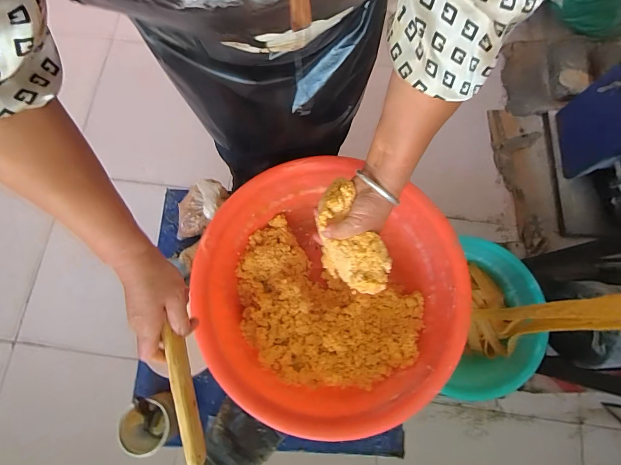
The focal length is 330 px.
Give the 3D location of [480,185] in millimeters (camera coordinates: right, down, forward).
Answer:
(656, -183, 1281)

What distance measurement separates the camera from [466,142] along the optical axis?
1.35m

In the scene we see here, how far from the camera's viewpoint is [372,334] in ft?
1.92

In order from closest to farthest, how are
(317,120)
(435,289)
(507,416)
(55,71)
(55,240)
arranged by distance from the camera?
(55,71), (435,289), (317,120), (507,416), (55,240)

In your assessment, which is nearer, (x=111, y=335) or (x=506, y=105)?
(x=111, y=335)

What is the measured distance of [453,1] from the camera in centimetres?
28.0

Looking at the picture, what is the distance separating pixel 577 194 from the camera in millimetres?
1191

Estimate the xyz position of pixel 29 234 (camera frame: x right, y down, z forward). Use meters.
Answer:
(-1.100, 0.009, 1.295)

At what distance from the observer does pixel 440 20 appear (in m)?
0.29

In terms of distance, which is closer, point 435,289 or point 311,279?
point 435,289

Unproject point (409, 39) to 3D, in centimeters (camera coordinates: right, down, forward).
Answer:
(9.7, -18.9, 32.4)

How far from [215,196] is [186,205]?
0.09m

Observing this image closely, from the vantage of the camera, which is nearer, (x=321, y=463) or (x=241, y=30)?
(x=241, y=30)

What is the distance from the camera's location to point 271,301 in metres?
0.59

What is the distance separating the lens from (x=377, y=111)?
90.5 cm

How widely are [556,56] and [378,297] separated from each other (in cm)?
148.5

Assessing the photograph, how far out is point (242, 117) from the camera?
1.851 feet

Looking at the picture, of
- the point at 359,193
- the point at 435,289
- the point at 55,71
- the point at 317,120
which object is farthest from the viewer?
the point at 317,120

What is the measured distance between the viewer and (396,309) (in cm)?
61.0

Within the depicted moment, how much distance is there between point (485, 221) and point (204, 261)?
1.09 m

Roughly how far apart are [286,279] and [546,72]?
1.52m

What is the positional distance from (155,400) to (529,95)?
167.9 cm

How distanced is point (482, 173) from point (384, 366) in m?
1.02
